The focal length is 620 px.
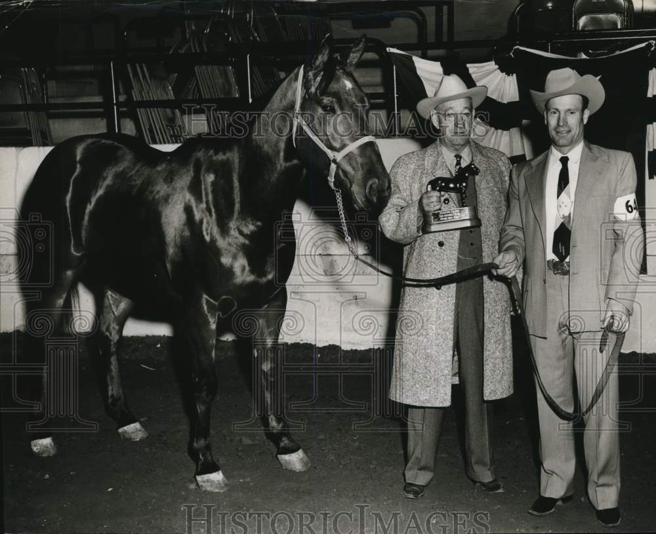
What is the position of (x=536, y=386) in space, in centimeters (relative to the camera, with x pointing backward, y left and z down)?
(-301, -102, 59)

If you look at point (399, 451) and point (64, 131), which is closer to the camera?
point (399, 451)

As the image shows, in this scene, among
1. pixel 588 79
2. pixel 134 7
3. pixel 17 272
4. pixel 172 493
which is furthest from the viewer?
pixel 134 7

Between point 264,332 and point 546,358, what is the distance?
159 centimetres

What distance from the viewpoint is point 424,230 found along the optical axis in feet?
9.83

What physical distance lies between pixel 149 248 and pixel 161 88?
3.85m

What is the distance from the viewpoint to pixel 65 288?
4207mm

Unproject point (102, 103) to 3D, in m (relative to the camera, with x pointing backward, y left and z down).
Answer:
(-6.14, 2.24, -1.63)

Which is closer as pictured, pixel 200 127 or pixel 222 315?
pixel 222 315

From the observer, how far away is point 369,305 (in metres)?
5.81

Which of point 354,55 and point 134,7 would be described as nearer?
point 354,55

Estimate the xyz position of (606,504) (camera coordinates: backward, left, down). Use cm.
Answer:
(-287, -129, 111)

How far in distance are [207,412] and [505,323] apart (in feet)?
5.64

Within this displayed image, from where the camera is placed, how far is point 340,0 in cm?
551

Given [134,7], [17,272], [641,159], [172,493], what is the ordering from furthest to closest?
[134,7], [17,272], [641,159], [172,493]

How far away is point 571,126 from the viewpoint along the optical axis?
2789 mm

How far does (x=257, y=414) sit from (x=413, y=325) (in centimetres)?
157

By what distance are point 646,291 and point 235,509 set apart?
4191mm

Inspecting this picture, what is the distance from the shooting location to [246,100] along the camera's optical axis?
5586mm

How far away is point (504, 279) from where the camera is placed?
3.10m

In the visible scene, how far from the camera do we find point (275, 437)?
3.74 metres

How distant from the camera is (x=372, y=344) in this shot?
5812mm

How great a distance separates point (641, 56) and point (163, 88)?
4874 mm
